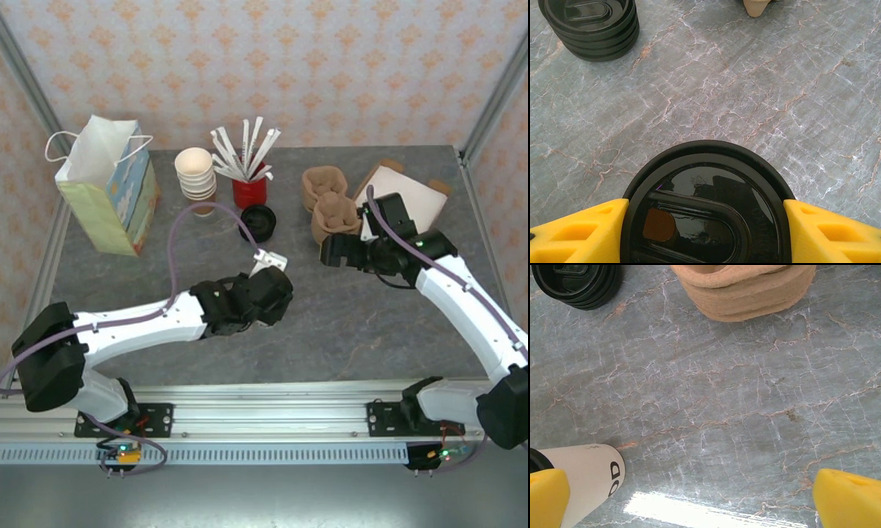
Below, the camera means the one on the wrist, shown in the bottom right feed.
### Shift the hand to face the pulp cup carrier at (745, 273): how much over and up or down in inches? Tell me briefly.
Approximately 1.3 inches right and 2.7 inches up.

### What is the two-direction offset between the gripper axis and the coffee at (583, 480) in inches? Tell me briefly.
The move is 3.8 inches left and 4.1 inches down.

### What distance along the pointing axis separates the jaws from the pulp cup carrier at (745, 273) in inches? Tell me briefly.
Around 4.0 inches forward.

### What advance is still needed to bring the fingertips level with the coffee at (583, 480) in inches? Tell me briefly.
Approx. 3.8 inches.

